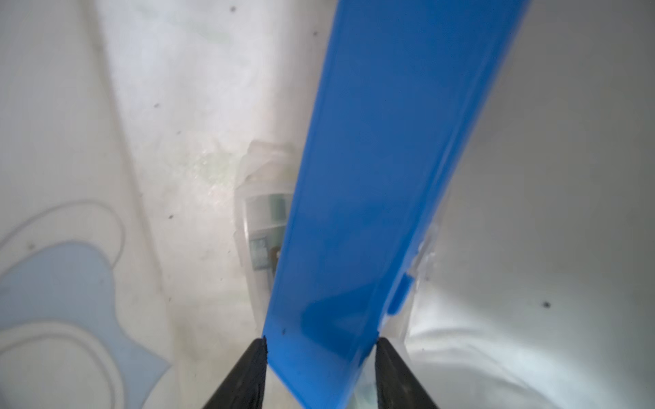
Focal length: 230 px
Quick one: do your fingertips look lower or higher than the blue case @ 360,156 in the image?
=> The fingertips are lower in the image.
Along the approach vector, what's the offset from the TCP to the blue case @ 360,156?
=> 2.0cm more.
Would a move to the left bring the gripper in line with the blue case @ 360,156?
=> Nope
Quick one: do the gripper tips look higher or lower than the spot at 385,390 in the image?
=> In the image, the gripper tips appear higher than the spot at 385,390.
